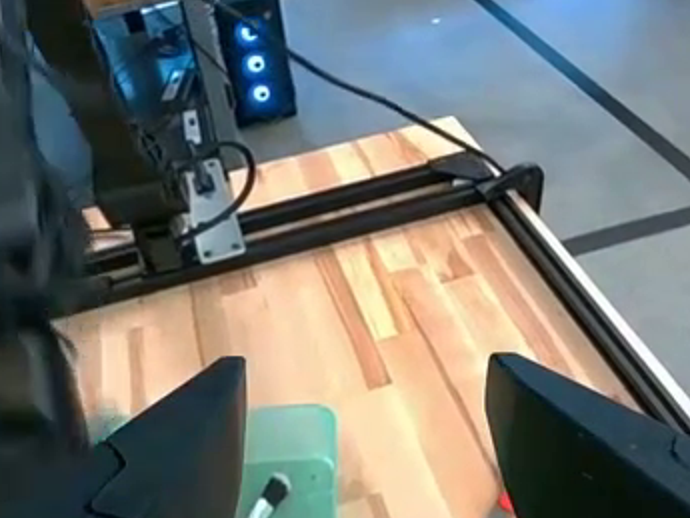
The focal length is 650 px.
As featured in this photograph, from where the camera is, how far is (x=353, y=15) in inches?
128.87

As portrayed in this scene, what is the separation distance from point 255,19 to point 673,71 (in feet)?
5.315

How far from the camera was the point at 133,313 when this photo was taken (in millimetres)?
685

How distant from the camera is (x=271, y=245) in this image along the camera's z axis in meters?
0.724

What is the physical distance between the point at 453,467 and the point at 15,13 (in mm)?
437

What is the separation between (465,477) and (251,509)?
0.173m

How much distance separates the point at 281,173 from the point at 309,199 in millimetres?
86

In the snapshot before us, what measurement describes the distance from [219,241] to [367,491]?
0.327 metres

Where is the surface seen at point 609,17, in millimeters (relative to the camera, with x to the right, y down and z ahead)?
(1171, -1075, 2975)

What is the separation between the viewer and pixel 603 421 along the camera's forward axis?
0.273 ft

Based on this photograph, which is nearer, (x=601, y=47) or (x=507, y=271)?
(x=507, y=271)

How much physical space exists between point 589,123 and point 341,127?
894mm

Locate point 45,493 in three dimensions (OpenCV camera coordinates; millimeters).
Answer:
(-30, 23, 62)

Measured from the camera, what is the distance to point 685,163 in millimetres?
2172

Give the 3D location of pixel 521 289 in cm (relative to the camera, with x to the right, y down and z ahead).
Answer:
(17.5, 3.0, 66.1)

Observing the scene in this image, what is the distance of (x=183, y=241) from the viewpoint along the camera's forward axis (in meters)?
0.703

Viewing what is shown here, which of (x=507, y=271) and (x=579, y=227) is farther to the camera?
(x=579, y=227)

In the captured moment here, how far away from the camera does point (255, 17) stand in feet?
7.446

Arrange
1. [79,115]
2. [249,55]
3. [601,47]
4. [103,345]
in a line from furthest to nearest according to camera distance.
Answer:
[601,47] → [249,55] → [103,345] → [79,115]

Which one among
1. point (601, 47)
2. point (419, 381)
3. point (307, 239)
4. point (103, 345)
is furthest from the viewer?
point (601, 47)

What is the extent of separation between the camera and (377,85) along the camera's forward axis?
2.731 m

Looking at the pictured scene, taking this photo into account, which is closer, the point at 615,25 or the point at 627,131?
the point at 627,131

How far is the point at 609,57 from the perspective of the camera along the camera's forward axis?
8.943 ft
